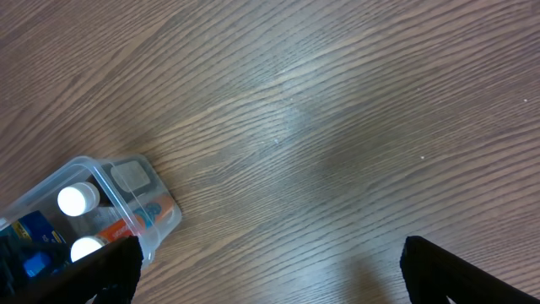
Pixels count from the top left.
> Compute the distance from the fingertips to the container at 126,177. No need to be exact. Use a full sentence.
The gap from the gripper tips to the container at 126,177 is around 270 millimetres.
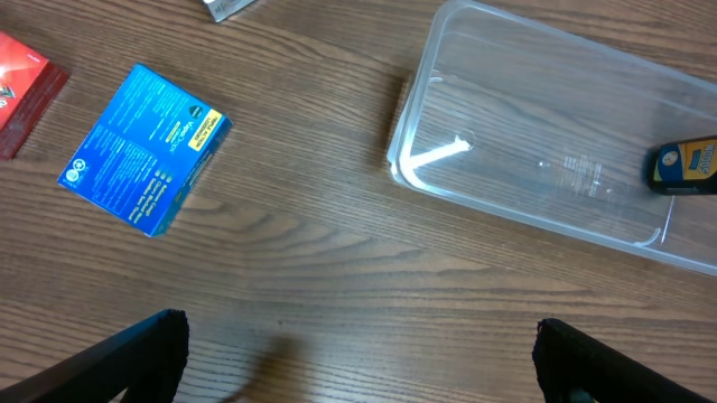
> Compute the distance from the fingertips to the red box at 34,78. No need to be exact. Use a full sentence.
The gap from the gripper tips to the red box at 34,78 is around 326 millimetres.
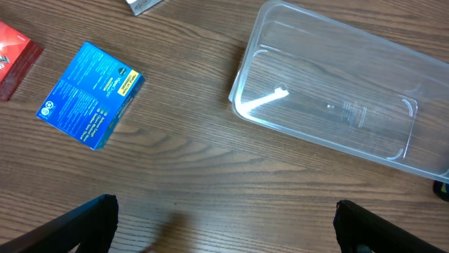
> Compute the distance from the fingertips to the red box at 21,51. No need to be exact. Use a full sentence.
The gap from the gripper tips to the red box at 21,51 is around 326 millimetres.
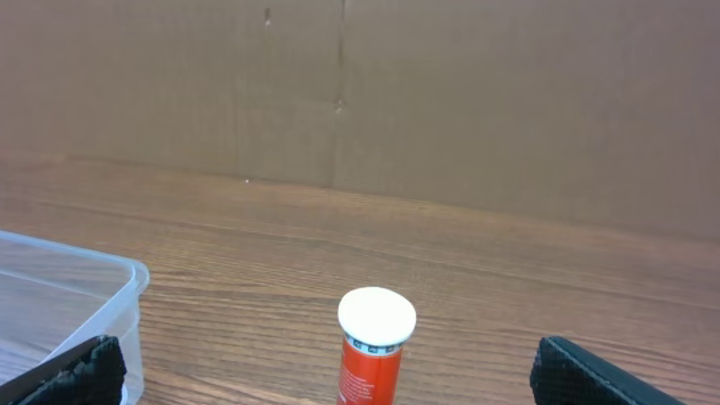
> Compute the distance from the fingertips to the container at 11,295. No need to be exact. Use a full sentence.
The gap from the gripper tips to the container at 11,295 is around 325 millimetres.
